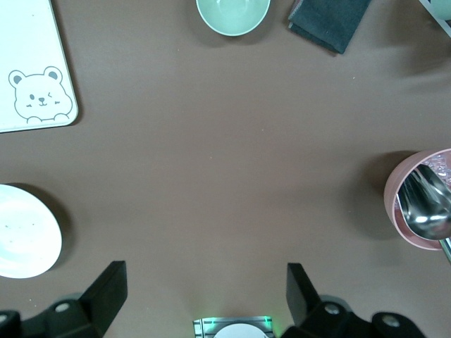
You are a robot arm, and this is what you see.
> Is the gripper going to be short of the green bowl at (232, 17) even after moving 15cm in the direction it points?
yes
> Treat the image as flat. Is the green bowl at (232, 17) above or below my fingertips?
In the image, the green bowl at (232, 17) is above the fingertips.
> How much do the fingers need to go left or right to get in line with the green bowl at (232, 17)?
About 1in right, I think.
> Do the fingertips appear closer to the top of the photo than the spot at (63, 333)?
Yes.
